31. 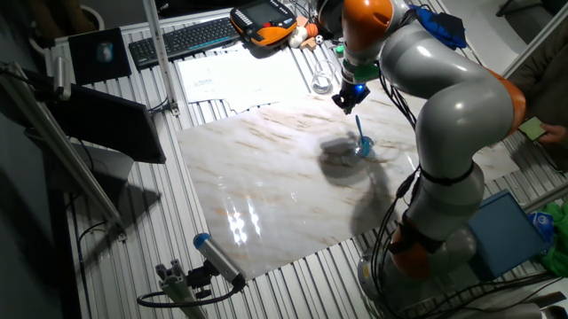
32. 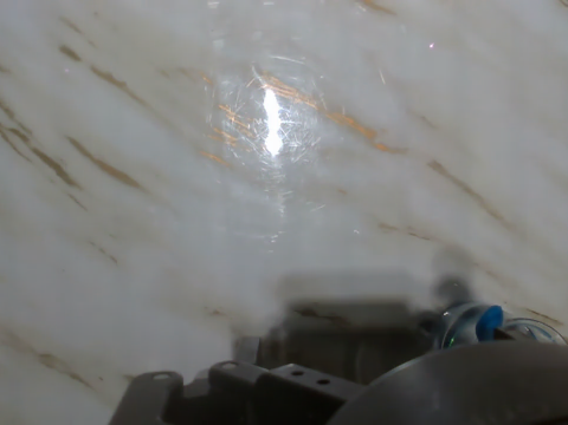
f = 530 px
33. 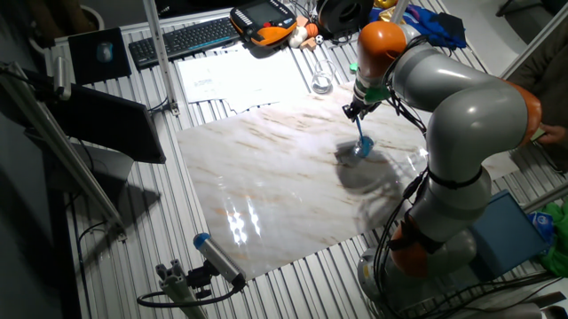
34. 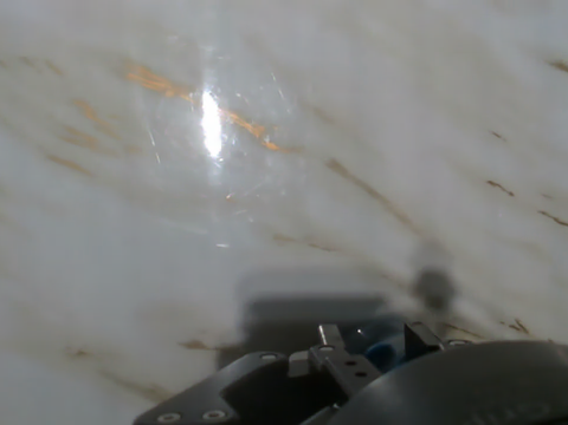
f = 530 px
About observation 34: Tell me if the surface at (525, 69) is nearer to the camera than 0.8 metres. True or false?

True.

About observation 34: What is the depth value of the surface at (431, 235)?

Roughly 0.375 metres.

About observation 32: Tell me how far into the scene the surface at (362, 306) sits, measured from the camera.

Roughly 0.427 metres.

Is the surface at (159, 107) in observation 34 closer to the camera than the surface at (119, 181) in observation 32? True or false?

True.

